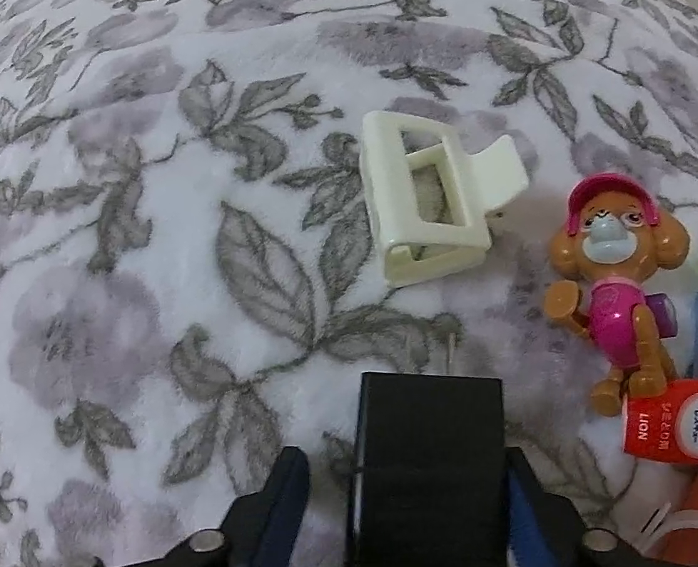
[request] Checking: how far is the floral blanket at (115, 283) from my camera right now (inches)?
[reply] Depth: 5.7 inches.
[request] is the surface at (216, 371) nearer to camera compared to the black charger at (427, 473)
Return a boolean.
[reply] false
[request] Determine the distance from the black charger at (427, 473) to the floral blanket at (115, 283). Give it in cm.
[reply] ~12.4 centimetres
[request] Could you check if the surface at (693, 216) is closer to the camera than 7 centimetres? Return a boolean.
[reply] false
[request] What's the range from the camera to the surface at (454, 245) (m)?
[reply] The camera is 0.120 metres from the surface at (454, 245).
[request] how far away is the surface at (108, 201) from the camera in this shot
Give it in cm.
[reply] That's 15.8 centimetres.
